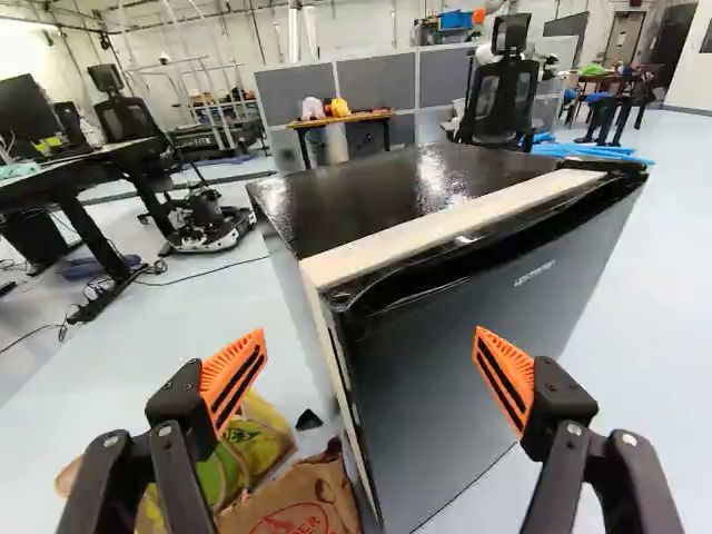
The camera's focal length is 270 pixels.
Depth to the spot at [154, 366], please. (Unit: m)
1.144
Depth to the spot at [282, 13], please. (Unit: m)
5.147
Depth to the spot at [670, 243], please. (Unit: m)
1.525
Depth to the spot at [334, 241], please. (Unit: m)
0.255
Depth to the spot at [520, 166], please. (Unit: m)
0.396
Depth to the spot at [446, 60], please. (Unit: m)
2.661
